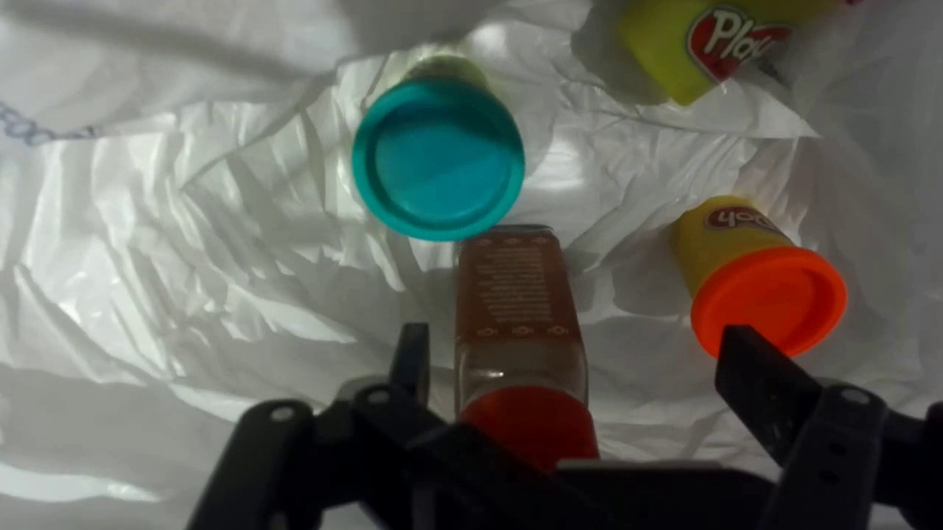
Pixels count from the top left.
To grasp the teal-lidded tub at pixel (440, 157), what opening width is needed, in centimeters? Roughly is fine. 5 centimeters.
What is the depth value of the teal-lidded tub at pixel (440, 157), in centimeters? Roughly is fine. 16 centimeters.
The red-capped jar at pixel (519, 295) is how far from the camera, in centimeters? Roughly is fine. 18 centimeters.
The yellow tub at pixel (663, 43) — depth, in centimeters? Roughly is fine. 15 centimeters.
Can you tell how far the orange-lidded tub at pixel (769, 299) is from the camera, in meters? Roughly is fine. 0.19 meters.
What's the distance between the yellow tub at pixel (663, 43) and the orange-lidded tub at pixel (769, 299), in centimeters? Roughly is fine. 10 centimeters.
